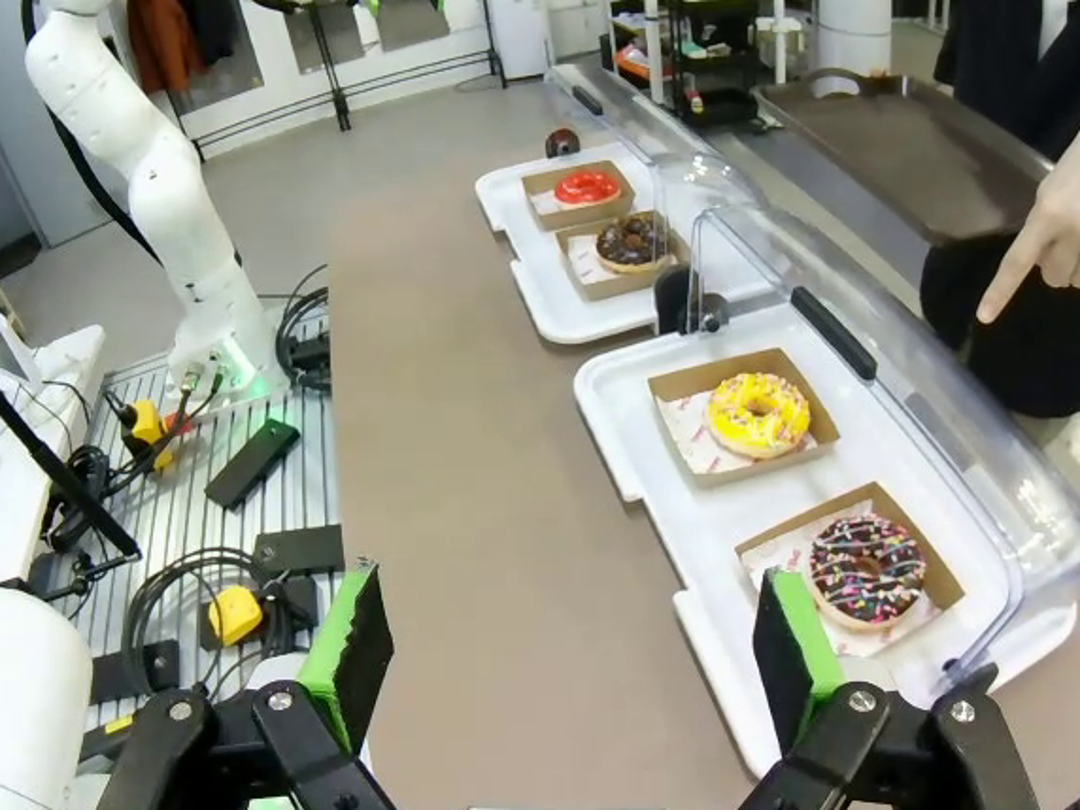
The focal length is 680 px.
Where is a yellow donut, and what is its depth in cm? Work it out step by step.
Location: (756, 410)
Opposite edges: (708, 416), (809, 416)
Size in pixels = 809 − 708 = 101 px
Actual size ≈ 9.3 cm
Distance from the camera = focal length × actual size ÷ size in pixels = 680 × 9.3 ÷ 101 = 62.6 cm
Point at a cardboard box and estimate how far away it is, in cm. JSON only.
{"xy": [680, 391], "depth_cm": 65.8}
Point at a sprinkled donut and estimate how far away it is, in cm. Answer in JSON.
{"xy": [865, 561], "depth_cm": 47.5}
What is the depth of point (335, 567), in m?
0.749
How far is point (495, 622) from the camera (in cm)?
53.1
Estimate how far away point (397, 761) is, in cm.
45.3
